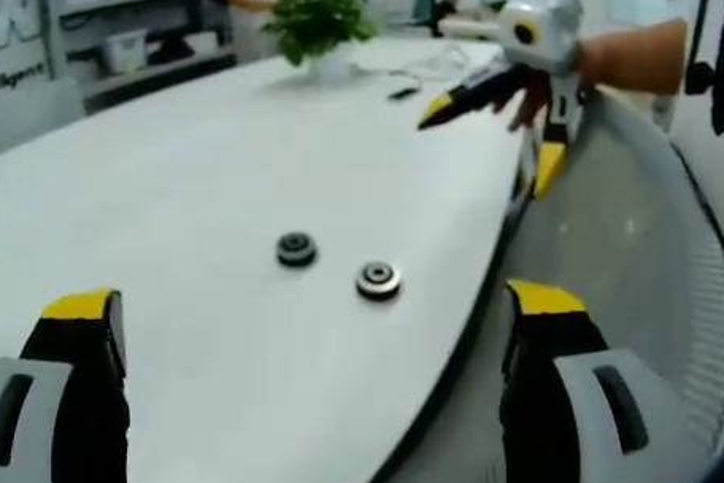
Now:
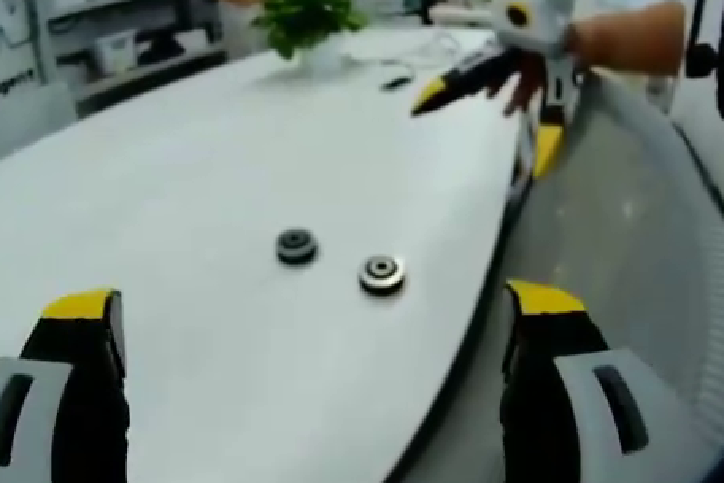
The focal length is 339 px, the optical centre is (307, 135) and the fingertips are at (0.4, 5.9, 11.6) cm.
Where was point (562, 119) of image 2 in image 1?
[565, 137]
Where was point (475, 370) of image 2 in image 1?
[468, 374]
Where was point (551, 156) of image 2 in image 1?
[553, 172]
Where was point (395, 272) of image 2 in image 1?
[391, 278]
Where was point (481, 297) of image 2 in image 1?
[477, 307]
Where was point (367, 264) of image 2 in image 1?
[364, 270]
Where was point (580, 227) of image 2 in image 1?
[579, 242]
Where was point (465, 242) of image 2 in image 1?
[464, 252]
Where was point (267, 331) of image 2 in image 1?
[265, 331]
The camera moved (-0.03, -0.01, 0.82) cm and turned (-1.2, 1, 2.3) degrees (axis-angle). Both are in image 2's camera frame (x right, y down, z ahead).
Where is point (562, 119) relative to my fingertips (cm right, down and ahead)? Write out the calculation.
In image 1: (565, 137)
Lens distortion: too large to triangulate
Depth ≈ 24.0 cm
Right of the camera ≈ 22.8 cm
Down from the camera ≈ -1.4 cm
From the fingertips = (right, down, depth) − fingertips = (22.8, -1.4, 24.0) − (0.4, 5.9, 11.6) = (22.4, -7.3, 12.4) cm
Would closing now pinch that exact spot? no
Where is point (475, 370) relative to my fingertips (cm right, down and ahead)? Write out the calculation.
In image 1: (468, 374)
Lens distortion: too large to triangulate
Depth ≈ 19.1 cm
Right of the camera ≈ 13.0 cm
Down from the camera ≈ 18.2 cm
From the fingertips = (right, down, depth) − fingertips = (13.0, 18.2, 19.1) − (0.4, 5.9, 11.6) = (12.6, 12.3, 7.5) cm
Would closing now pinch that exact spot? no
